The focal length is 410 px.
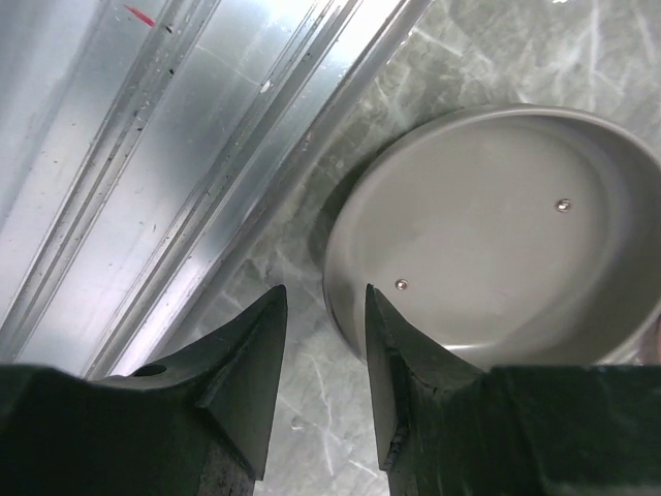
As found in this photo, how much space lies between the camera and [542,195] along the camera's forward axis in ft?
0.481

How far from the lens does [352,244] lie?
0.485 feet

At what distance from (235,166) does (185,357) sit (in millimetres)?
65

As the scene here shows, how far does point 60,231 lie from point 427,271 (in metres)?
0.126

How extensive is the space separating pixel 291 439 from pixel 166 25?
0.188 metres

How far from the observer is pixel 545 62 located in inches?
5.19

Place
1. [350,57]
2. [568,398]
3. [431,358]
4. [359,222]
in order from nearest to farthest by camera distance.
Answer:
[568,398] < [431,358] < [350,57] < [359,222]

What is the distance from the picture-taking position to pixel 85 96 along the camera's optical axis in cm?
10.7

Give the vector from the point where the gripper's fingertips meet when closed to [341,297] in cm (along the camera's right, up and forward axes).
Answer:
(0.6, -0.1, 0.5)

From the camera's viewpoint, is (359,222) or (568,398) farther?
(359,222)

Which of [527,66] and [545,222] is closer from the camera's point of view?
[527,66]

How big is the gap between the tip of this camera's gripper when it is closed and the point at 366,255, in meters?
0.022

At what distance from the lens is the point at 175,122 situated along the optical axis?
0.116 metres

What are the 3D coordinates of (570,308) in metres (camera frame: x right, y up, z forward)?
(0.095, -0.026, 0.164)

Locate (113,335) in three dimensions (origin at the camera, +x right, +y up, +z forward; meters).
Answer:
(-0.083, -0.033, 0.149)

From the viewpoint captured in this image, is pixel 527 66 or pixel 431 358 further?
pixel 527 66

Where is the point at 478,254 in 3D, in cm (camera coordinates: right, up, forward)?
(5.5, -0.3, 15.8)

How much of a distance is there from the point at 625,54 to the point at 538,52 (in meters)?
0.034

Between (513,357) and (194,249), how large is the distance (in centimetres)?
13.6

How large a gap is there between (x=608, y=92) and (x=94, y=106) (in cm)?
16.6

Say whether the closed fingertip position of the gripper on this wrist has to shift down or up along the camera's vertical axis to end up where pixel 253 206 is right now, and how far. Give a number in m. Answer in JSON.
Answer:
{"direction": "up", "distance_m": 0.032}

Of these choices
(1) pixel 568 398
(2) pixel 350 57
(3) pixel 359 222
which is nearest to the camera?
(1) pixel 568 398

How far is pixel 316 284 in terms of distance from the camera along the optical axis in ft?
0.520

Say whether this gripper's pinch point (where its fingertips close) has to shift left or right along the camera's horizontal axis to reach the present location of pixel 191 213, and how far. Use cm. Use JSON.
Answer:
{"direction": "left", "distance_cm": 4.2}

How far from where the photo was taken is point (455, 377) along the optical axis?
6.9cm

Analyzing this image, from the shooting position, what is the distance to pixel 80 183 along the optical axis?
0.390 feet

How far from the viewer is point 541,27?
0.412 ft
